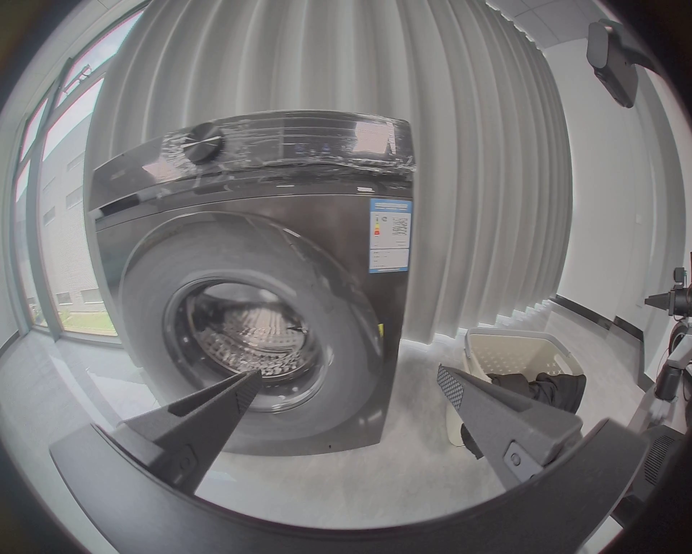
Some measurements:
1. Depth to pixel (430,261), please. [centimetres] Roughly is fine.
about 84 cm
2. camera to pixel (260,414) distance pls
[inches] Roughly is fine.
about 13 in
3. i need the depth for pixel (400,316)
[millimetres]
about 322 mm
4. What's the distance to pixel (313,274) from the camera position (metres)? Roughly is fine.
about 0.23 m
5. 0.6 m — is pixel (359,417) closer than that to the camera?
yes
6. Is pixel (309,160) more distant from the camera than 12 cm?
yes
